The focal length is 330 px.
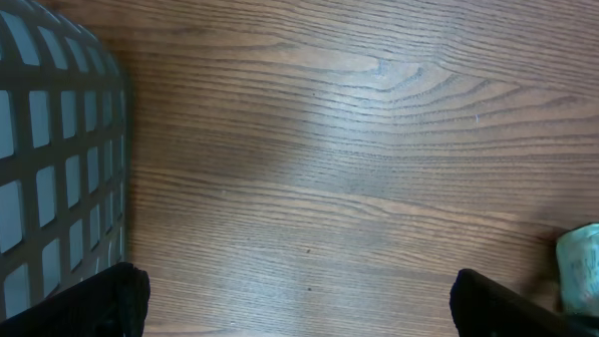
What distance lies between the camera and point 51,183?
154 mm

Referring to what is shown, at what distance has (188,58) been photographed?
267 mm

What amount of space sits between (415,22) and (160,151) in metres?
0.244

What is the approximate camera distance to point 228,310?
0.329 m

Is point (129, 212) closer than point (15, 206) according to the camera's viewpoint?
No

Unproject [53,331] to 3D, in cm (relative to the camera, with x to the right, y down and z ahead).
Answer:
(-4.8, 3.2, 6.3)

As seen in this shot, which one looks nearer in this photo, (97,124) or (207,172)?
(97,124)

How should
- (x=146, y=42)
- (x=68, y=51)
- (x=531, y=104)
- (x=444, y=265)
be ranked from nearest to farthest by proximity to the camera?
(x=68, y=51) < (x=146, y=42) < (x=531, y=104) < (x=444, y=265)

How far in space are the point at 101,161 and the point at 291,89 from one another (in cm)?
15.4

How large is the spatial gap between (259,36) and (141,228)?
20.3cm

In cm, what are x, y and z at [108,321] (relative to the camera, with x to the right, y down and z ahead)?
(-4.8, 3.9, 8.1)

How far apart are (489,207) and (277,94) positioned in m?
0.228

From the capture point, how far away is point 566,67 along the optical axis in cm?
28.4

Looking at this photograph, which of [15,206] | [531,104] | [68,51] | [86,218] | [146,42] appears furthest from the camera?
[531,104]

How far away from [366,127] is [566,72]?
182 millimetres

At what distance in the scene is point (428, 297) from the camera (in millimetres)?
336

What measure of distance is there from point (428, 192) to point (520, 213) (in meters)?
0.097

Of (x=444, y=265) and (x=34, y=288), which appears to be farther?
(x=444, y=265)

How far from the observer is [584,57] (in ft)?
0.929

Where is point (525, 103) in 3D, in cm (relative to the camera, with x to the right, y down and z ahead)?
(20.2, -5.8, 29.0)

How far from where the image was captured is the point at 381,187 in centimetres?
30.3

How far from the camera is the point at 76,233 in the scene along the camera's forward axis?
0.604 feet

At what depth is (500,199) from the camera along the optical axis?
1.025 ft
